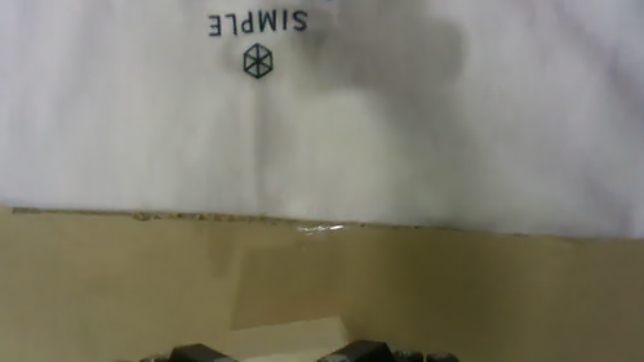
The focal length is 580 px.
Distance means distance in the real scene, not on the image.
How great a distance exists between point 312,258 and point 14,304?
160mm

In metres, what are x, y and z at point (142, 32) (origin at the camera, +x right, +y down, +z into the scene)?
(-0.096, -0.080, 0.310)

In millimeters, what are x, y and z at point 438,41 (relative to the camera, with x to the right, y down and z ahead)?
(62, -74, 315)

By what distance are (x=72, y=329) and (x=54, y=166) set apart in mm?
87

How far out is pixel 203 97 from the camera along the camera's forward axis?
311 mm

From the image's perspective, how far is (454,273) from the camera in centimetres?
31.2

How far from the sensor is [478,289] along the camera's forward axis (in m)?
0.312

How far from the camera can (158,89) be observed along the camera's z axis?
1.017 ft

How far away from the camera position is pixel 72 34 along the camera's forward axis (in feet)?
1.010

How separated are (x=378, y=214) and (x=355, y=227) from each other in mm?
14

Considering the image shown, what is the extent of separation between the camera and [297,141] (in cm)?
31.2

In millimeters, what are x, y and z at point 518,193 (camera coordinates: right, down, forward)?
(103, 7, 315)

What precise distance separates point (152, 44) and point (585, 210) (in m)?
0.246

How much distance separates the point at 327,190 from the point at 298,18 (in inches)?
3.60

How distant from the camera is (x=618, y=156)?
31.8 cm

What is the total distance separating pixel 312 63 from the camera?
309mm

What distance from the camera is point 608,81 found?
0.319 m

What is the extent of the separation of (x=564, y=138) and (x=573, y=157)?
0.44 inches
